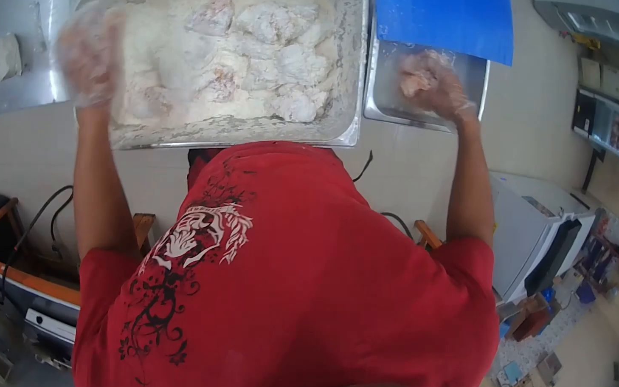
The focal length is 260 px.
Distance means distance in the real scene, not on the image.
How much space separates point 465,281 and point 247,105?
49.1 cm

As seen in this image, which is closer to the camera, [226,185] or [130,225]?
[226,185]

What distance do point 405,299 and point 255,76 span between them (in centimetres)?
45.0

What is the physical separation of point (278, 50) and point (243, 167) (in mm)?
257

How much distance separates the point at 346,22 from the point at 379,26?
0.200 ft

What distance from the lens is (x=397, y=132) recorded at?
1.59 meters

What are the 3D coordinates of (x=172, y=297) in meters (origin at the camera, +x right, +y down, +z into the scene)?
(-0.102, 0.081, 0.169)

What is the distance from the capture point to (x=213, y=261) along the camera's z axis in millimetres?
196

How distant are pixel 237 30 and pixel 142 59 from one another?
0.677 feet

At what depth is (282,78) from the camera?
0.47 metres

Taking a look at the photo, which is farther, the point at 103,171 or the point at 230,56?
the point at 230,56

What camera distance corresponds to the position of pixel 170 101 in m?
0.42

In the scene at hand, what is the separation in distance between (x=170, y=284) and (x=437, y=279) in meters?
0.24

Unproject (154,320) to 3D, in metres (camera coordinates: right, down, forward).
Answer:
(-0.112, 0.098, 0.154)

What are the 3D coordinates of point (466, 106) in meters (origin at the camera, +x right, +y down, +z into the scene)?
(0.290, -0.151, 0.396)

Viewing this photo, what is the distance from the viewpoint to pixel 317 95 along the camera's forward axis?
0.48 m

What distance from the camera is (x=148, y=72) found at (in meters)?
0.43

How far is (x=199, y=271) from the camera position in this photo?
187 mm

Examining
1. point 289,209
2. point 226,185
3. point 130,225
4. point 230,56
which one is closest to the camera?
point 289,209

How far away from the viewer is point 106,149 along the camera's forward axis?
0.894 ft

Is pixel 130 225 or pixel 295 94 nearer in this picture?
pixel 130 225

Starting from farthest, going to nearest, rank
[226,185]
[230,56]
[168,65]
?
[230,56] > [168,65] > [226,185]

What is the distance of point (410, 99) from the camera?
49.9 centimetres
